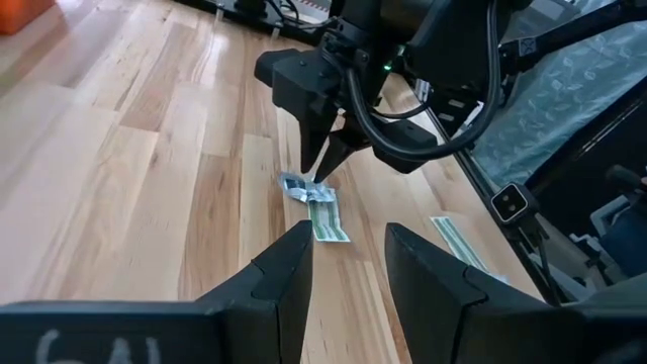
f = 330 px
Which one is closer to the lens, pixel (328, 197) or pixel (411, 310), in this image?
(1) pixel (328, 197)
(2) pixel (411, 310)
(2)
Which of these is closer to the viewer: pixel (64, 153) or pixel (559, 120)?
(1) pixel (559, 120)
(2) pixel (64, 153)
(2)
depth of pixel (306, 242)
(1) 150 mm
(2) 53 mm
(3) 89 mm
(3)
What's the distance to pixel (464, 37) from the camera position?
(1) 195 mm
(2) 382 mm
(1)
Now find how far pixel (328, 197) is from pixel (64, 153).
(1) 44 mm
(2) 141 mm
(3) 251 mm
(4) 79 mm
(3)
